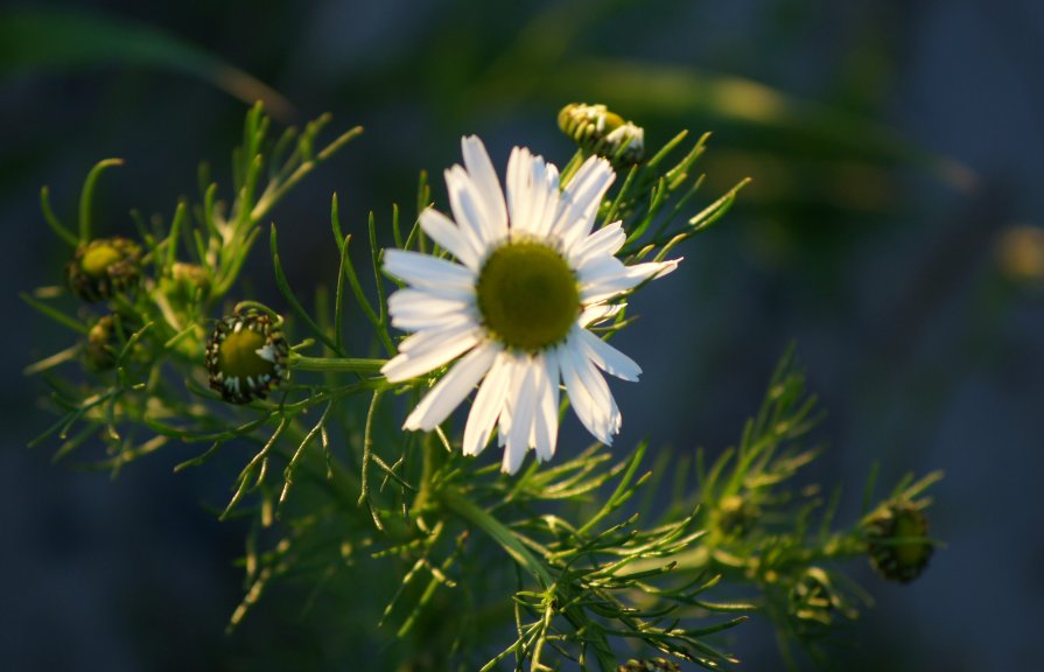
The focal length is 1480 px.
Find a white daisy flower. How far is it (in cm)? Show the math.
Position in the image: (515, 303)
Endpoints: (503, 469), (526, 149)
Apparent size = sqrt((526 - 503)^2 + (469 - 149)^2) = 321 px
Actual size: about 3.9 cm
Distance from the camera = focal length * actual size / apparent size = 1480 * 3.9 / 321 = 18.0 cm
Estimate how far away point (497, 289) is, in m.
0.178
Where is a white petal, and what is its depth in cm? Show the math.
Position in the image: (520, 419)
Endpoints: (511, 473), (531, 359)
Apparent size = sqrt((531 - 511)^2 + (473 - 359)^2) = 116 px
Actual size: about 1.4 cm
Distance from the camera = focal length * actual size / apparent size = 1480 * 1.4 / 116 = 17.9 cm
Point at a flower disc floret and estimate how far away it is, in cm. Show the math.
Position in the image: (527, 295)
Endpoints: (508, 244), (548, 345)
Apparent size = sqrt((548 - 508)^2 + (345 - 244)^2) = 109 px
Actual size: about 1.3 cm
Distance from the camera = focal length * actual size / apparent size = 1480 * 1.3 / 109 = 17.7 cm
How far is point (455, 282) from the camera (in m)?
0.175
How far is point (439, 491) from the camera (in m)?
0.212
